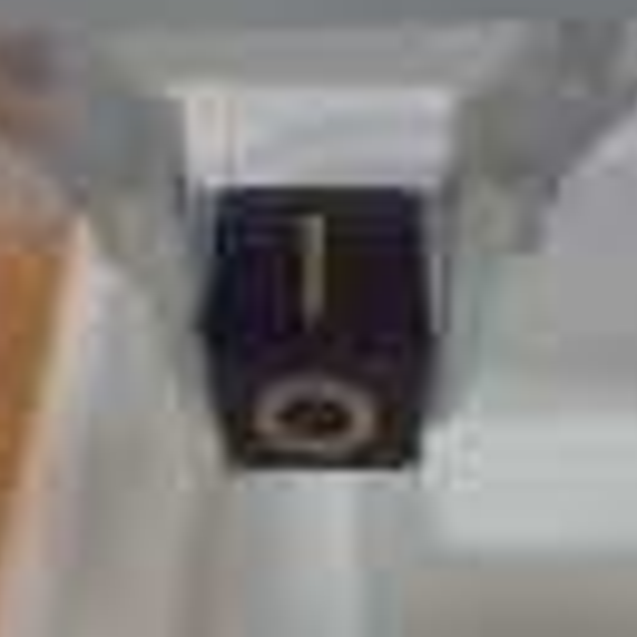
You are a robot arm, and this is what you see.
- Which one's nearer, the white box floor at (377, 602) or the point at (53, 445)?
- the point at (53, 445)
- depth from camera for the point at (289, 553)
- approx. 30 centimetres
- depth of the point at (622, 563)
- approx. 30 centimetres
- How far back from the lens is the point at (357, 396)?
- approx. 19 centimetres
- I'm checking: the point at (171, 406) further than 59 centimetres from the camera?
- no
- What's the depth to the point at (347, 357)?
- approx. 18 centimetres
